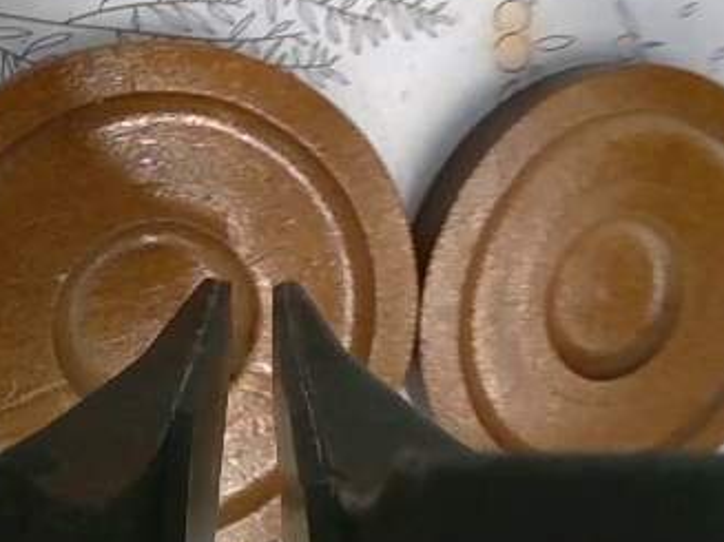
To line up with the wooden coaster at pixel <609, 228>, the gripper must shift right.
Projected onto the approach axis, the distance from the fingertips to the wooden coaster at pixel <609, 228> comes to 1.6 in.
